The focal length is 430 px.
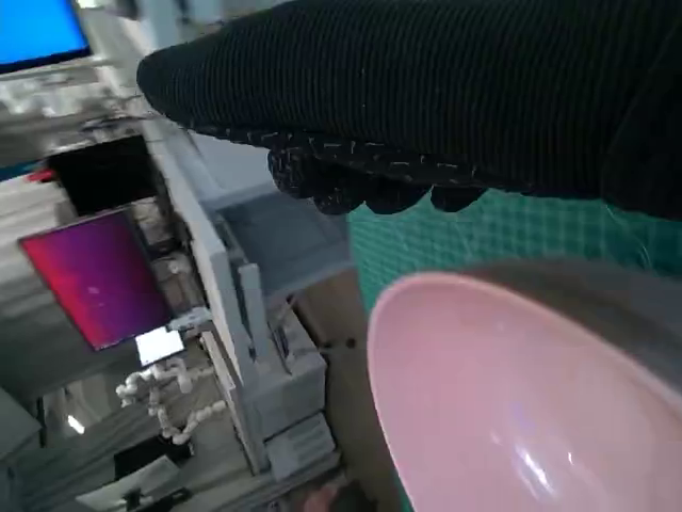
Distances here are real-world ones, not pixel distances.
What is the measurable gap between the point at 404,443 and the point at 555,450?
0.206 ft

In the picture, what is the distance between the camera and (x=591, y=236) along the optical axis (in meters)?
0.24

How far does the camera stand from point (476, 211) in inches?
12.43

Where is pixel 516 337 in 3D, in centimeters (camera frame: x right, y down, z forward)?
(6.7, 3.2, 16.3)

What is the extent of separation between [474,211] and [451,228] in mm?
31

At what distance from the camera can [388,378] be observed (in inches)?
7.30

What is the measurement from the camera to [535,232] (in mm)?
271

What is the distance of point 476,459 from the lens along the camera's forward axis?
19.1 cm

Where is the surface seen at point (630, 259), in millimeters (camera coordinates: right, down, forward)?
(152, 3, 223)

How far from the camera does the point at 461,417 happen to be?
0.19 m

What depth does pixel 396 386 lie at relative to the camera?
0.614 feet

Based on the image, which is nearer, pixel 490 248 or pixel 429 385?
pixel 429 385

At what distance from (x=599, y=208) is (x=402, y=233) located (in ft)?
0.66

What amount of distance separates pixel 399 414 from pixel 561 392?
68 mm

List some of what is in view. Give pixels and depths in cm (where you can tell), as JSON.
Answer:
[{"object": "glove", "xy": [448, 97]}, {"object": "bowl", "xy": [533, 405], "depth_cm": 17.3}]

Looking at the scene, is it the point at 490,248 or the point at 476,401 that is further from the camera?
the point at 490,248

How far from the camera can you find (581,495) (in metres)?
0.17
